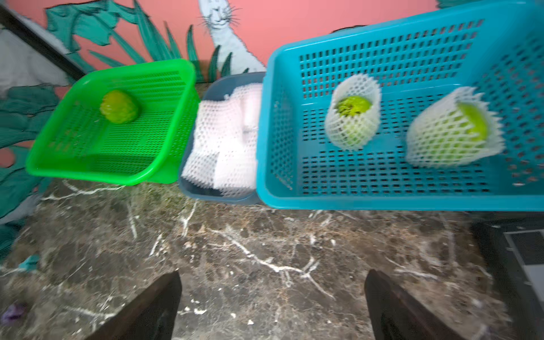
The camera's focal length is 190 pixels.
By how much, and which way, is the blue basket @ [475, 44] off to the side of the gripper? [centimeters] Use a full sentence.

Relative to the jaws, the side-to-side position of the blue basket @ [475, 44] is 30.0 centimeters to the right.

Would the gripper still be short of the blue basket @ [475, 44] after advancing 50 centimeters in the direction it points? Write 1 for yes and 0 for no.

0

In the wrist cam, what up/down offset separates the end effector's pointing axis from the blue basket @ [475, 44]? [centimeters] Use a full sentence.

In the wrist camera image, the vertical offset of the blue basket @ [475, 44] from the gripper's pointing line is 12.3 centimeters up.

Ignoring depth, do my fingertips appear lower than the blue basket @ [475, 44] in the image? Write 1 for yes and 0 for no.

1.

